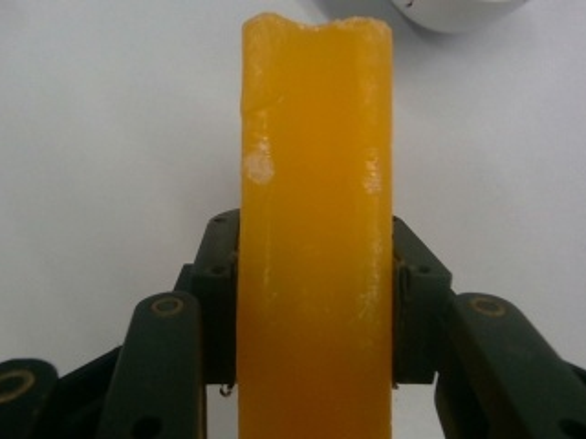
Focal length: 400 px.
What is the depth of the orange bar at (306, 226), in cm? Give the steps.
True span ~ 2.9 cm
Opposite edges: (240, 226), (390, 226)
Span in pixels = 390 - 240 = 150 px
Depth = focal length * true span / span in pixels = 400 * 2.9 / 150 = 7.7 cm
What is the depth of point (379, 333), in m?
0.076
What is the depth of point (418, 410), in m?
0.181
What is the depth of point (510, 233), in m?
0.191
